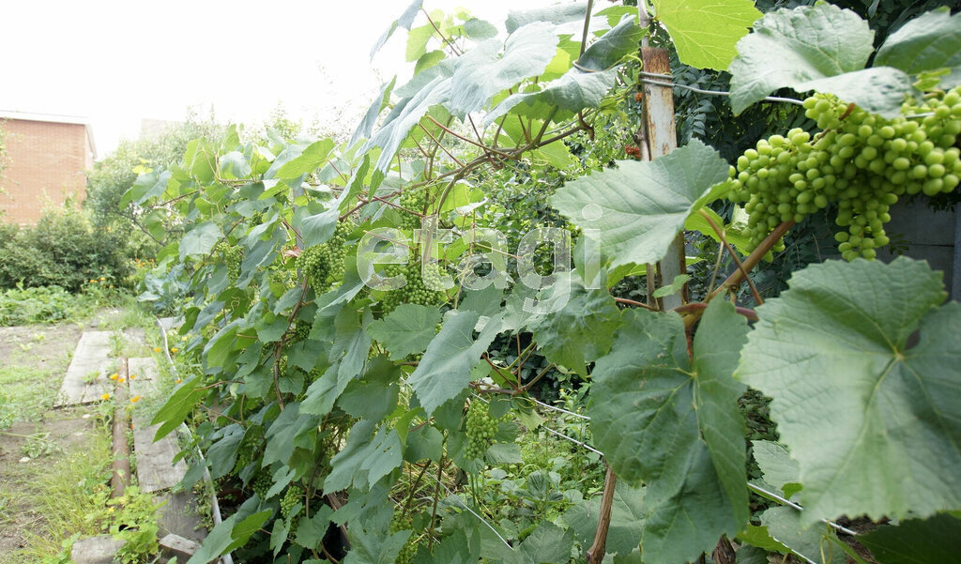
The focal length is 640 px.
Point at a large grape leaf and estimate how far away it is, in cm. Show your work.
Position in the image: (641, 201)
Endpoints: (577, 226), (727, 166)
Size in pixels = sqrt((727 - 577)**2 + (226 - 166)**2) = 162 px
Real size ~ 15.7 cm
Distance = focal length * real size / size in pixels = 640 * 15.7 / 162 = 62.0 cm
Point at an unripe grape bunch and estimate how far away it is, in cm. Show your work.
Position in the image: (326, 258)
Endpoints: (310, 283), (349, 223)
Size in pixels = sqrt((349 - 310)**2 + (283 - 223)**2) = 72 px
Real size ~ 14.3 cm
Distance = focal length * real size / size in pixels = 640 * 14.3 / 72 = 127.1 cm
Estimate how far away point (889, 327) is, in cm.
48.2
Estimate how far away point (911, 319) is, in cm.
47.3
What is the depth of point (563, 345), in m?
0.733
